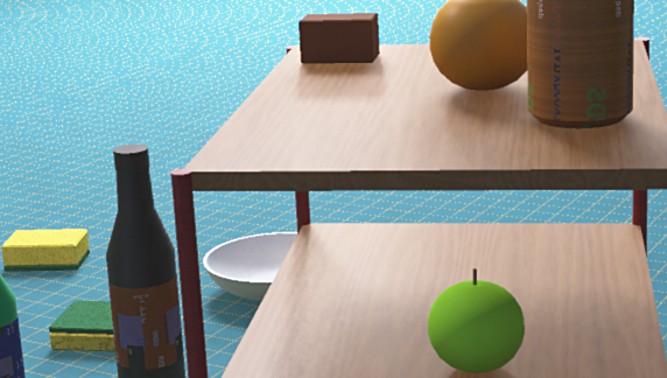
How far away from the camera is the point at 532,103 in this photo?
0.838 m

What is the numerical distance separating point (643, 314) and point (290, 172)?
304mm

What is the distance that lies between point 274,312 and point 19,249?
0.670m

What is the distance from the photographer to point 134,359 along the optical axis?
119.4cm

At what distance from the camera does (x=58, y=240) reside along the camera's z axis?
61.94 inches

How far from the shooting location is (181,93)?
2432 mm

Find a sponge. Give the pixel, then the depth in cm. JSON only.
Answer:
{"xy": [46, 250], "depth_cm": 156.3}

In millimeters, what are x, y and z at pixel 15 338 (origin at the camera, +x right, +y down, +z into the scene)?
(-273, 129, 1176)

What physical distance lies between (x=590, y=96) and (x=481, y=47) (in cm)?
10.8

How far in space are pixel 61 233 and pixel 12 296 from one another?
0.429m

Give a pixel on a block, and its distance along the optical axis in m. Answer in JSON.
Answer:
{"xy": [339, 37], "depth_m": 1.043}

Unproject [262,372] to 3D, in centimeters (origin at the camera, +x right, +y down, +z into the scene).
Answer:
(-4.5, 11.7, 87.8)

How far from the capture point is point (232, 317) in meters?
1.406

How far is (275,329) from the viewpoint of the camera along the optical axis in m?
0.945

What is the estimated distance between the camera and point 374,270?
1.048 meters

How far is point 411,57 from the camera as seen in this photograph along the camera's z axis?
105.6 centimetres
